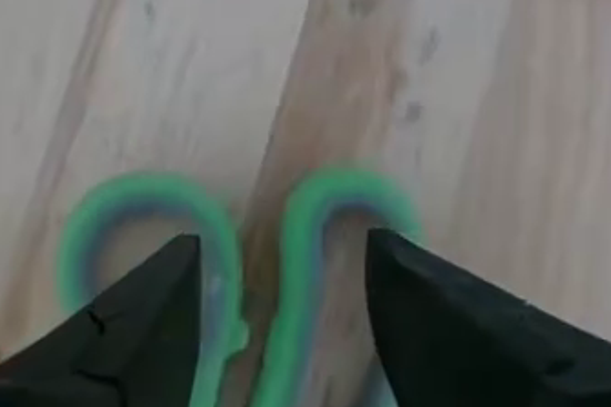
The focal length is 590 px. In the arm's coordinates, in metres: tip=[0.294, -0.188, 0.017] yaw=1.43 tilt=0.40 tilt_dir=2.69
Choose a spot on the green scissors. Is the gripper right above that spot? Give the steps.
Green scissors: pixel (144, 194)
Spot straight below the gripper: (255, 238)
Error right in the picture ≈ -0.026 m
Error up in the picture ≈ 0.010 m
Picture right, in the arm's axes = (cos(yaw), sin(yaw)) = (cos(1.43), sin(1.43)) = (0.140, 0.990)
Picture up, in the arm's axes = (-sin(yaw), cos(yaw)) = (-0.990, 0.140)
Move = error right × picture right + error up × picture up = -0.026 × (0.140, 0.990) + 0.010 × (-0.990, 0.140) = (-0.014, -0.024) m
New position = tip + move = (0.294, -0.188) + (-0.014, -0.024) = (0.280, -0.212) m
Length of the move = √((-0.014)² + (-0.024)²) = 0.028 m
Lined up (within 0.02 m)? 0.028 ≥ 0.02, so no
